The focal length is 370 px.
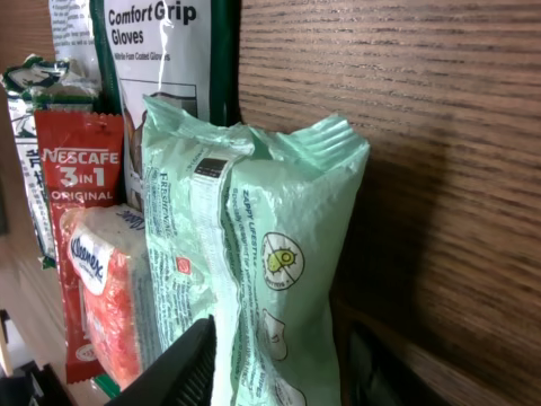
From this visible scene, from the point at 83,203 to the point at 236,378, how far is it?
0.107 meters

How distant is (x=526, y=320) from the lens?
0.074 meters

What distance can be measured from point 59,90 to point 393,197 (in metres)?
0.141

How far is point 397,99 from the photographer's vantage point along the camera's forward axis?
0.084 m

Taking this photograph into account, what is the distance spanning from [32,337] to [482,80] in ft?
2.052

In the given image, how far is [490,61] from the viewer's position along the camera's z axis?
6.9 cm

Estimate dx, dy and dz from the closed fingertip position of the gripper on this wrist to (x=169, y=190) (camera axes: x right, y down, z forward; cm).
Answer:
(-3.1, -3.8, 1.0)

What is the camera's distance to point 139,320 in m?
0.134

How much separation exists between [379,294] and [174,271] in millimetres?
62

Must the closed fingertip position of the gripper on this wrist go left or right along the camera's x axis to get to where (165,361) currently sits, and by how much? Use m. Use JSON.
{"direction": "left", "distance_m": 0.022}

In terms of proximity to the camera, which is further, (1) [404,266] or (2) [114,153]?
(2) [114,153]

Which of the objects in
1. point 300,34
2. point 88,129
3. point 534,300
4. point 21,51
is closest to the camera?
point 534,300

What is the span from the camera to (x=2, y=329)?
1.853 meters

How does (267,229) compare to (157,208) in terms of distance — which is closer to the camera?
(267,229)

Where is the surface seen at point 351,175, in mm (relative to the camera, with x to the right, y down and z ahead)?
(17, -6, 77)

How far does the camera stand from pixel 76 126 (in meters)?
0.150

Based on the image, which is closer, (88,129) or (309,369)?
(309,369)

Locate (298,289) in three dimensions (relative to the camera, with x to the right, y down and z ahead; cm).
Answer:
(0.6, 1.9, 8.3)

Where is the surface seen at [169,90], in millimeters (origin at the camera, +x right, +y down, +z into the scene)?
(-34, -38, 123)

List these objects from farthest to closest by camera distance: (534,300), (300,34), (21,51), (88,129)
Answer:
(21,51)
(88,129)
(300,34)
(534,300)

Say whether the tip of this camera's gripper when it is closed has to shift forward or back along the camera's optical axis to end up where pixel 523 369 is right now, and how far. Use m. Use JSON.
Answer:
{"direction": "back", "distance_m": 0.018}

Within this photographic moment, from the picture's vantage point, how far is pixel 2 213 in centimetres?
45.9

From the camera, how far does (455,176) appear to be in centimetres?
7.9

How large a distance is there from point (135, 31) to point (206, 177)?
74mm

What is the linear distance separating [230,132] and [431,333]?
7.4cm

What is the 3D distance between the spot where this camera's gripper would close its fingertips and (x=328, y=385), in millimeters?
18

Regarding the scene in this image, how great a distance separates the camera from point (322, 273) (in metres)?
0.084
